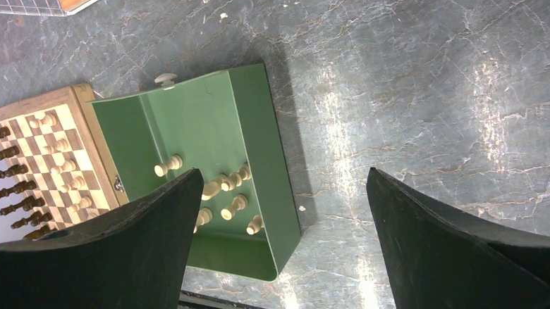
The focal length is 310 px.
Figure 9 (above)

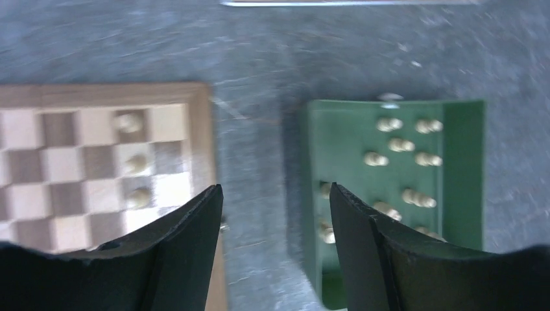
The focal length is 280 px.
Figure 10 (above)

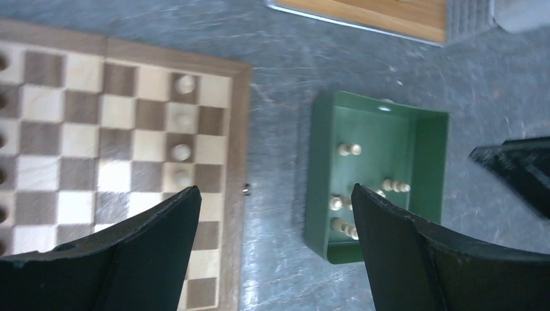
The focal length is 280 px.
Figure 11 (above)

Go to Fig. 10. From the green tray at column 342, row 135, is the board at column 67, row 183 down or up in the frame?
down
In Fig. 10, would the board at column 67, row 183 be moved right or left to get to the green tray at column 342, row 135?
right
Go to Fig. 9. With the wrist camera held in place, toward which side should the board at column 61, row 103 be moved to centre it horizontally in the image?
right
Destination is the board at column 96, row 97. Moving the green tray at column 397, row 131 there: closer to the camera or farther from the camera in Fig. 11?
closer
